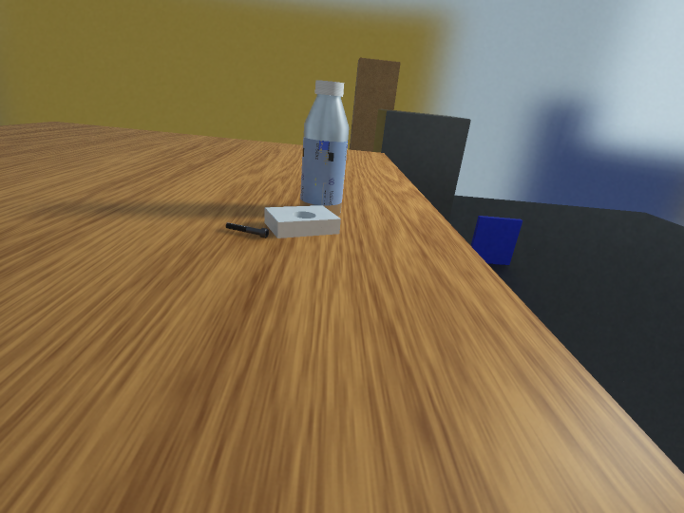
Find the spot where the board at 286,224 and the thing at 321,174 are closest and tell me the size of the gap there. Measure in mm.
5

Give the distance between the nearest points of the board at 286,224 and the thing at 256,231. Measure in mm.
7

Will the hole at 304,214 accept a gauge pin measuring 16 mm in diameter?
Yes

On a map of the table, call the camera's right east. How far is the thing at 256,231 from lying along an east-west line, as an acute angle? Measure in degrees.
17

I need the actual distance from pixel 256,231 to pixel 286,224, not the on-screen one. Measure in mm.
29

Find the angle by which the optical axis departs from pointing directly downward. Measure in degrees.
67

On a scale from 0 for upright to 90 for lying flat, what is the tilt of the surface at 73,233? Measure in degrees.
90

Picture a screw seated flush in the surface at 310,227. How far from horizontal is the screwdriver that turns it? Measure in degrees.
0

